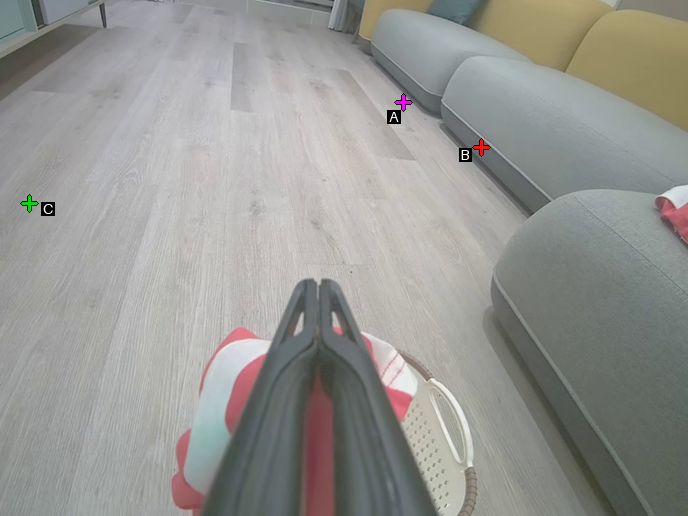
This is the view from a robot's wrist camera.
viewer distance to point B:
57.5 inches
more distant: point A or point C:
point A
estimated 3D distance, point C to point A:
71.4 inches
